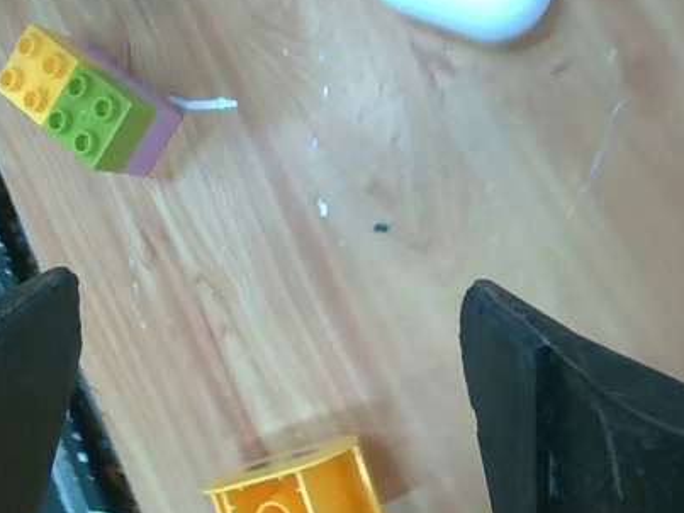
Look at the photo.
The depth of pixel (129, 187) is thirty-two centimetres.
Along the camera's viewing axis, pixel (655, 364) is twenty-six centimetres out.
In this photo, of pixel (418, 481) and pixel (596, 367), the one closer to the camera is pixel (596, 367).
